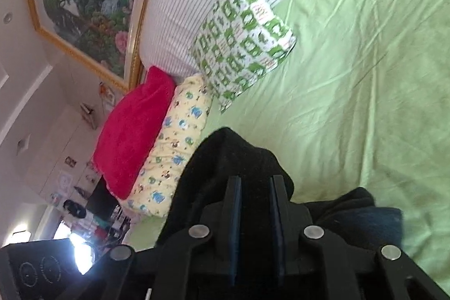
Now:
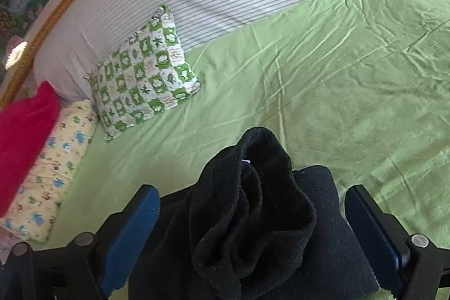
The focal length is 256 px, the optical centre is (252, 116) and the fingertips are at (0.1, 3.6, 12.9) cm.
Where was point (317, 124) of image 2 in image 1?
[416, 94]
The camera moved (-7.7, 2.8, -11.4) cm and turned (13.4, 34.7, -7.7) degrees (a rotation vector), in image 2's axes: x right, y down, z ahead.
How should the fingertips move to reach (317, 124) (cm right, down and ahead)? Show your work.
Match in image 1: (416, 94)
Lens distortion: too large to triangulate
Estimated depth ≈ 32.5 cm
Right of the camera = (x − centre x) × depth / focal length = (317 − 252) × 32.5 / 256 = 8.3 cm
Down from the camera = (y − centre y) × depth / focal length = (124 − 116) × 32.5 / 256 = 1.0 cm
Offset = (right, down, depth) − fingertips = (8.3, 1.0, 32.5) − (0.1, 3.6, 12.9) = (8.2, -2.6, 19.6) cm
Between the fingers? no
